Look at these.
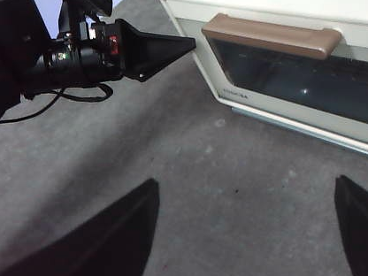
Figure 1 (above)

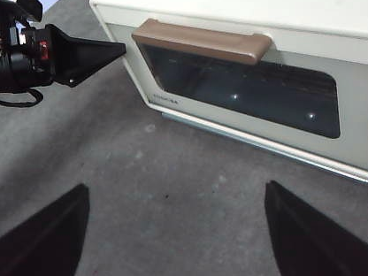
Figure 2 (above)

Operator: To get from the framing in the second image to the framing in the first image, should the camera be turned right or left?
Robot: Left.
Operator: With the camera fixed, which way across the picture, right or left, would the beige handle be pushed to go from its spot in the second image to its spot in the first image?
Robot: Right.
